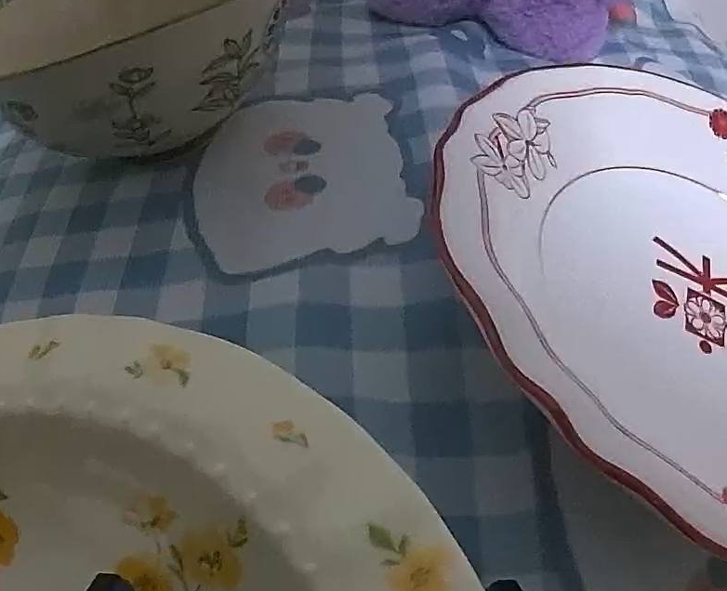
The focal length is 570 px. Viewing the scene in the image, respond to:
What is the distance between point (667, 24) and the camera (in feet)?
0.966

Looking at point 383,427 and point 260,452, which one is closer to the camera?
point 260,452

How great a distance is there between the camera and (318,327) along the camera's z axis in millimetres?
155

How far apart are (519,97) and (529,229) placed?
0.159ft

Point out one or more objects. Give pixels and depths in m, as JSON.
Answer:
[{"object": "white coaster", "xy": [300, 182], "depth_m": 0.193}]

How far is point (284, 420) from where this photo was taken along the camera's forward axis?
10.5 cm

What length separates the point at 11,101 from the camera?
0.142 m

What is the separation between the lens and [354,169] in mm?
196

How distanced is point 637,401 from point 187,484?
11.3 cm

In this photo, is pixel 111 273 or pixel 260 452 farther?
pixel 111 273

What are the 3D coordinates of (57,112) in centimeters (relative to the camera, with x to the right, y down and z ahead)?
(-8.7, -6.0, 14.9)

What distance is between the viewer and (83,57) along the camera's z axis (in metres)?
0.131

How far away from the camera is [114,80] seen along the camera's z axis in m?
0.142

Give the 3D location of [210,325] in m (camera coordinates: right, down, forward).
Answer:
(-0.043, 0.008, 0.158)

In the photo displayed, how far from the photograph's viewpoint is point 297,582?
89mm

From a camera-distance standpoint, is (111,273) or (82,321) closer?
(82,321)

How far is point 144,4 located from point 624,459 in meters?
0.235

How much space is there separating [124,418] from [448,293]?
9.4 centimetres
